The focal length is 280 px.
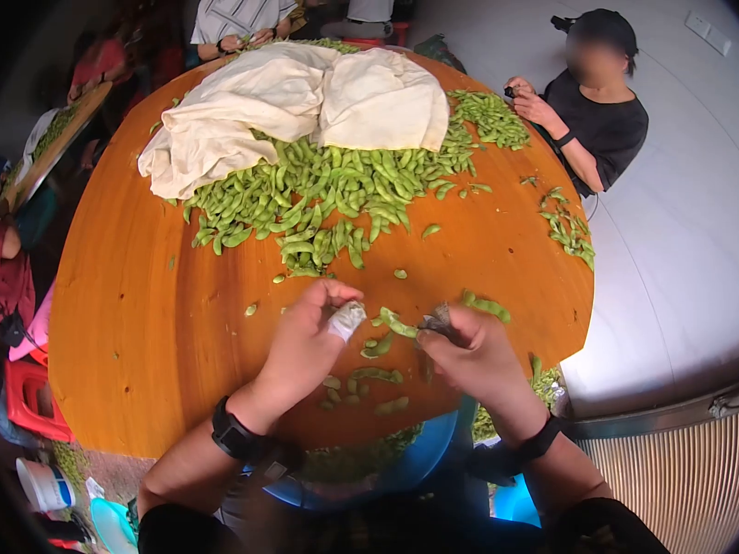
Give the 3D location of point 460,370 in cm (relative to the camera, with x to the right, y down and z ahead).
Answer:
(7.5, 7.9, 22.0)

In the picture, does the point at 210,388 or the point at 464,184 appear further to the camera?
the point at 464,184

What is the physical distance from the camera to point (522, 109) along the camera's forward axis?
0.59 m

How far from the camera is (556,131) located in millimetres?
595

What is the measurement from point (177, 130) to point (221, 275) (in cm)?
24.8

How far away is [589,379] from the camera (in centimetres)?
90.1

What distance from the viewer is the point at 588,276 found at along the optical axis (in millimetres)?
404

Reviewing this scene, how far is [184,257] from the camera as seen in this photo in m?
0.34

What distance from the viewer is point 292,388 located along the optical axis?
223mm

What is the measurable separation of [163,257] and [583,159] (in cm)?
99.6

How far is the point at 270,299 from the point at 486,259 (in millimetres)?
306

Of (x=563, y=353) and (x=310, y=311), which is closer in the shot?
(x=310, y=311)

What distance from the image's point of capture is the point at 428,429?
457 mm

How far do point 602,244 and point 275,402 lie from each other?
118.1cm

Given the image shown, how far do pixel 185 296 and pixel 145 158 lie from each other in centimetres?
34.7

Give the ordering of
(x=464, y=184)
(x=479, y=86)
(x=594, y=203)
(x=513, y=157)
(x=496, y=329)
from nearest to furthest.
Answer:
(x=496, y=329) → (x=464, y=184) → (x=513, y=157) → (x=479, y=86) → (x=594, y=203)

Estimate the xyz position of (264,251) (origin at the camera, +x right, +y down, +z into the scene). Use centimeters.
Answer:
(-14.1, -3.4, 36.4)

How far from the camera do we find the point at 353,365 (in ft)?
1.02

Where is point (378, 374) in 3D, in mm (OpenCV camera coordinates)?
(9, 109, 306)

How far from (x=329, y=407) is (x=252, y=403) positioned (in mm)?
94

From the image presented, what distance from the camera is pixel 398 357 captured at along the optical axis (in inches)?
12.50

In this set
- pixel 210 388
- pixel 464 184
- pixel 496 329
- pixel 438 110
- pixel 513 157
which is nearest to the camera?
pixel 496 329

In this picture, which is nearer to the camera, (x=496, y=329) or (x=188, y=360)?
(x=496, y=329)
